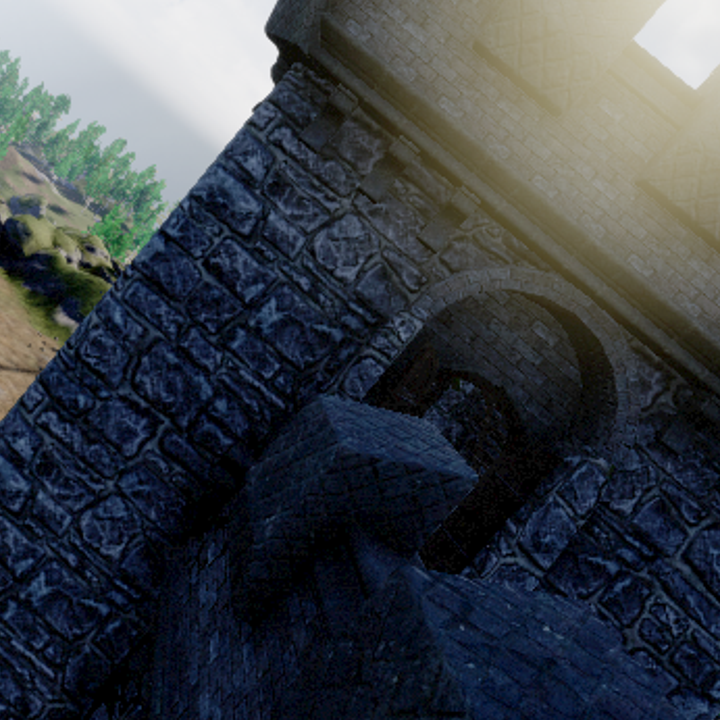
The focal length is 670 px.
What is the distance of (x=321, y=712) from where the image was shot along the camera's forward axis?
400 cm

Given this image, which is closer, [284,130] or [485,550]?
[284,130]

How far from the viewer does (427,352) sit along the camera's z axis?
9.47 meters

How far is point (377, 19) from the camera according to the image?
7.81m

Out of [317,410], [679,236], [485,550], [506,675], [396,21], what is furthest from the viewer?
[485,550]

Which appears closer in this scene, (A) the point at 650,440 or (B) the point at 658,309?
(B) the point at 658,309

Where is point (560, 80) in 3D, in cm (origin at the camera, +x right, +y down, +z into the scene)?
(231, -327, 766)

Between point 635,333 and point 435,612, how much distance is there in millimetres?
6015

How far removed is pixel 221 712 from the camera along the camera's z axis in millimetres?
5771

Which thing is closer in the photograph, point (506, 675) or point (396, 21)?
point (506, 675)

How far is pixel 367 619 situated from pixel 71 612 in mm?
6729

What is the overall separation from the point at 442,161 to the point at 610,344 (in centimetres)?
320

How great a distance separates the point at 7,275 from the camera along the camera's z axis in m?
40.5

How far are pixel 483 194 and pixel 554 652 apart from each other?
222 inches

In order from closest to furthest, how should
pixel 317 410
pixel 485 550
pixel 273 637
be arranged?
1. pixel 273 637
2. pixel 317 410
3. pixel 485 550

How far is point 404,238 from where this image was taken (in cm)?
868

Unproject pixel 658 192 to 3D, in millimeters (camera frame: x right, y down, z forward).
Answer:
(3467, -2007, 8012)

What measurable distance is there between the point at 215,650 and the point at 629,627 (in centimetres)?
577

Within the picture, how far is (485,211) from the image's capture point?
8.61m

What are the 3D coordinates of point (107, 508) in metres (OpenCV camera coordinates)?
(-3.47, 1.99, 9.05)

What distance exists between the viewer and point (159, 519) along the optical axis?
9099mm

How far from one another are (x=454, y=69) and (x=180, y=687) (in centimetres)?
737

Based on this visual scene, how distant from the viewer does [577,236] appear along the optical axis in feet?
27.1
